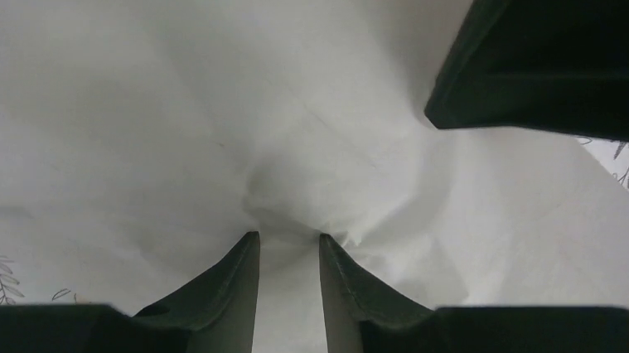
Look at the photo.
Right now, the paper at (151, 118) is 0.077 m from the gripper tips.
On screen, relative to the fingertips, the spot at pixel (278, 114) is higher.
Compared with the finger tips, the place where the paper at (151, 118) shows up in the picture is higher.
